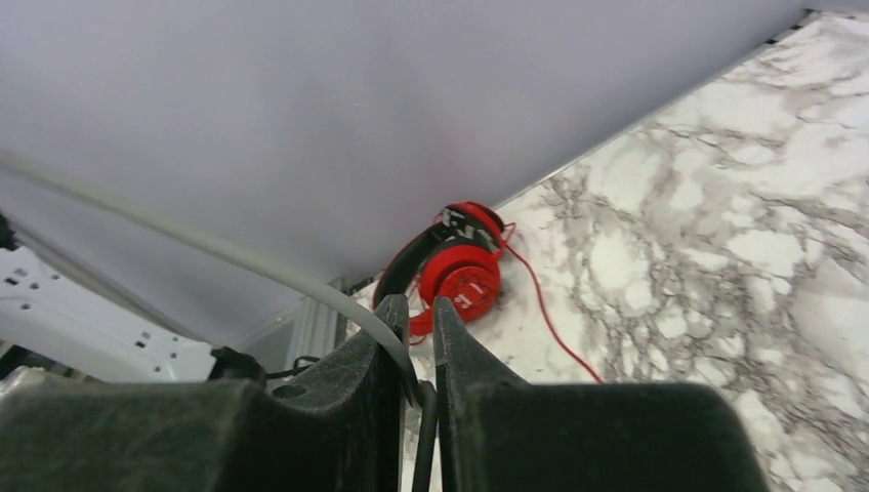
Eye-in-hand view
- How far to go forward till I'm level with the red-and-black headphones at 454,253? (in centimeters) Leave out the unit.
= 21
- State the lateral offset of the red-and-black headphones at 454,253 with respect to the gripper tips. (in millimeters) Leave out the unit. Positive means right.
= 24
